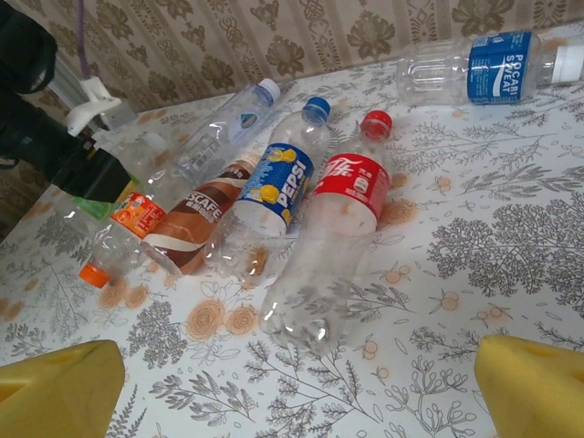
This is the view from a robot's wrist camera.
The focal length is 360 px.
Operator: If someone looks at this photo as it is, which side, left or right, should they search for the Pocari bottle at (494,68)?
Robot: right
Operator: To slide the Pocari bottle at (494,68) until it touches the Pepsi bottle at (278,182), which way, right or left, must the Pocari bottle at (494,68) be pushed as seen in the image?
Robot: left
